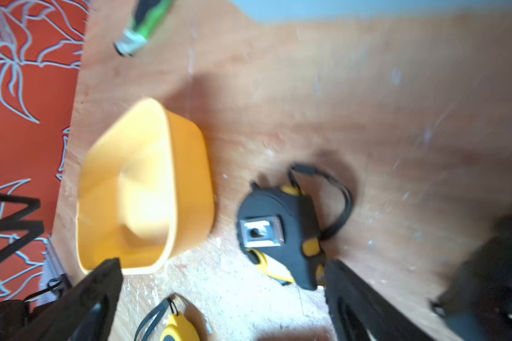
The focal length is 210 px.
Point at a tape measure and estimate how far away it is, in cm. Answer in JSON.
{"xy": [280, 233], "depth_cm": 14.7}
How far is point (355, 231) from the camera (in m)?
0.149
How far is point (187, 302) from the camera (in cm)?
24.4
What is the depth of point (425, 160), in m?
0.129
